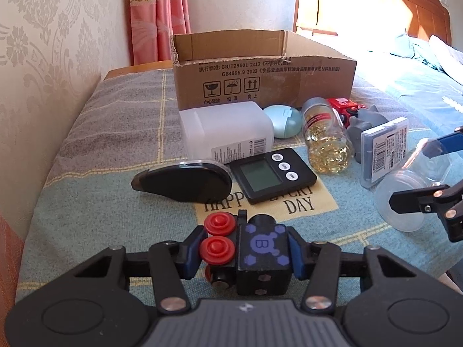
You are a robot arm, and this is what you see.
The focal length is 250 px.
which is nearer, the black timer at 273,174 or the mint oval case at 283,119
the black timer

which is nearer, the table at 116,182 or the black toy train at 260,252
the black toy train

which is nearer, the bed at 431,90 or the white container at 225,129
the white container

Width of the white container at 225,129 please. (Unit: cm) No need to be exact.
about 8 cm

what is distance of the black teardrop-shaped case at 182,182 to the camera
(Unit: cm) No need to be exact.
about 19 cm

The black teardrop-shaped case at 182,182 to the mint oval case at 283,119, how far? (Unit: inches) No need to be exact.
about 5 in

